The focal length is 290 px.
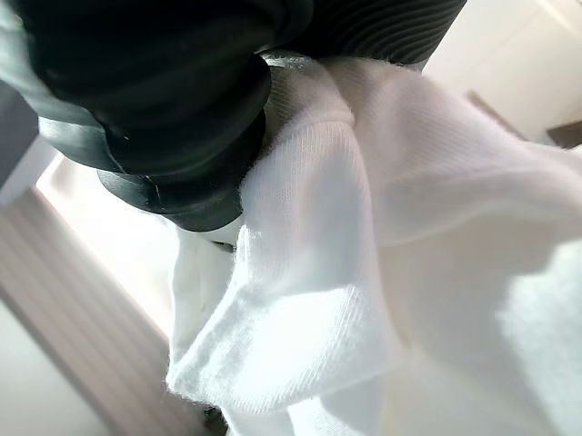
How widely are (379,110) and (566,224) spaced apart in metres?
0.06

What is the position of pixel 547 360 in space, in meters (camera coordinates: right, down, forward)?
(0.074, 0.035, 0.078)

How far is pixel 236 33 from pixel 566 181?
85 mm

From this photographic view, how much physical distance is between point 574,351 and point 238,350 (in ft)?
0.29

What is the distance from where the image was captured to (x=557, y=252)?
0.248ft

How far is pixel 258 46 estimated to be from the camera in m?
0.06

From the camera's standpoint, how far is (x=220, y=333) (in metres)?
0.08

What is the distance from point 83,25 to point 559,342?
4.90 inches

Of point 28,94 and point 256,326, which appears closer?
point 28,94

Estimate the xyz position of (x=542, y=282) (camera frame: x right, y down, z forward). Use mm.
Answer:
(71, 14, 77)

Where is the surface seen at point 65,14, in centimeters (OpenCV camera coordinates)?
(-2.9, -3.0, 3.9)

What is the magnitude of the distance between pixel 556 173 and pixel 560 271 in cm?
2.6

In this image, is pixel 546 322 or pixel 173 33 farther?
pixel 546 322

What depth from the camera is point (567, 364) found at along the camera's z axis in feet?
0.25

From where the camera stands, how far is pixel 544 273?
0.08 m

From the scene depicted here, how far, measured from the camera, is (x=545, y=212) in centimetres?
7.3

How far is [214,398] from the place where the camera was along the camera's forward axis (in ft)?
0.26

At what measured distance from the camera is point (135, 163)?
60mm

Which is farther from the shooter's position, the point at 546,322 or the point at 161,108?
the point at 546,322

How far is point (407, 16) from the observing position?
0.07 m
